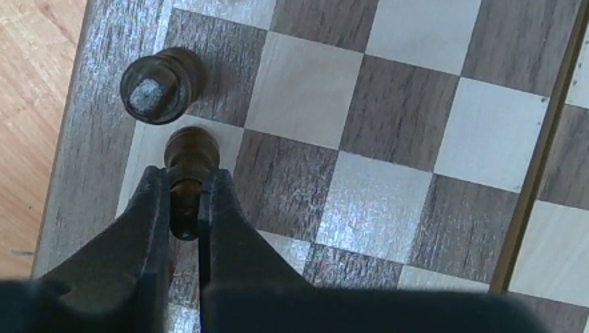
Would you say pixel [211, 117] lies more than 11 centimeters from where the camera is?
Yes
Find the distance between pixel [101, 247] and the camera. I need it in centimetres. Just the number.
9
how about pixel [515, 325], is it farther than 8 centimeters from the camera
No
